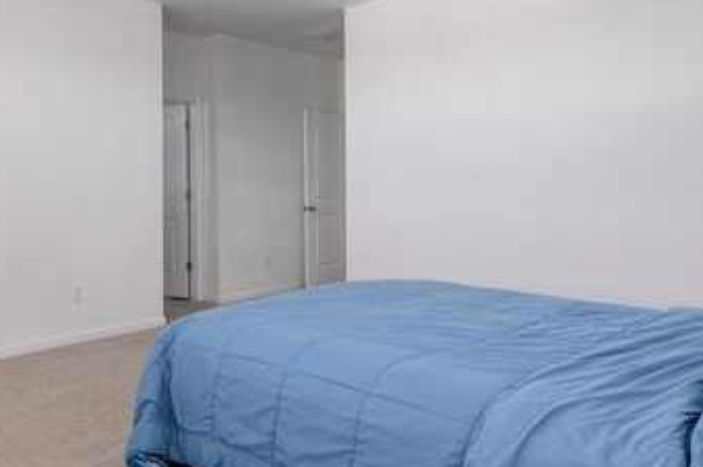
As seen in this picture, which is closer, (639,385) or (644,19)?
(639,385)

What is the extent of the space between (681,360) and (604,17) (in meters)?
2.66

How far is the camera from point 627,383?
1.54 m

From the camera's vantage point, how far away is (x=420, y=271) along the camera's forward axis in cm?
454

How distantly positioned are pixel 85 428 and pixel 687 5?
3.76 meters

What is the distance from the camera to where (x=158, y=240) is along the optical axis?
4.75 m

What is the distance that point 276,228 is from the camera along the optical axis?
634cm

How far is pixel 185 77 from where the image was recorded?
572 centimetres

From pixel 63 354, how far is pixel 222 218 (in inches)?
87.0

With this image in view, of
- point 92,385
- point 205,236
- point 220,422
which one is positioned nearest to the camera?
point 220,422

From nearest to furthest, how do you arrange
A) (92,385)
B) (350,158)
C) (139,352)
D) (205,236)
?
(92,385)
(139,352)
(350,158)
(205,236)

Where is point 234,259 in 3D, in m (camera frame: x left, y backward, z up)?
(1.18, -5.87, -0.25)

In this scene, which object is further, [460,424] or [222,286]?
[222,286]

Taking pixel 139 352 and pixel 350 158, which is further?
pixel 350 158

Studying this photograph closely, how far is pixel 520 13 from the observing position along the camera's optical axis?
4035 millimetres

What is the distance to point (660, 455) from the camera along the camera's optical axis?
3.95ft

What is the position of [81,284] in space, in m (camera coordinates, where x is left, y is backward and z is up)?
(1.98, -4.18, -0.37)

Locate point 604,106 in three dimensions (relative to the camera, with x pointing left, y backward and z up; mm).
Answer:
(-1437, -3748, 755)

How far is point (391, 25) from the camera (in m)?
4.65

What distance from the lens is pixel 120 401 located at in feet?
10.1

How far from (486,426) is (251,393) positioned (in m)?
0.68

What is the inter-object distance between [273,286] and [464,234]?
8.60ft

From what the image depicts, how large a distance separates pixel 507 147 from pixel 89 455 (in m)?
3.08
